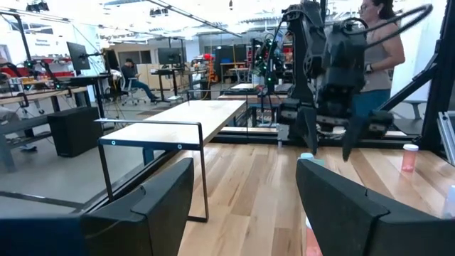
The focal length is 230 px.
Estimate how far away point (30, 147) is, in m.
3.306
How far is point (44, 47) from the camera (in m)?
3.643
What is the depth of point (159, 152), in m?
0.690
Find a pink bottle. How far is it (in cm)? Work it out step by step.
Position in the image: (411, 148)
Edges: (408, 171), (411, 144)
Size in the image = √((411 − 408)² + (171 − 144)²) = 27 px
True size ≈ 6.5 cm
Distance = focal length × true size / size in the image = 230 × 6.5 / 27 = 55.4 cm
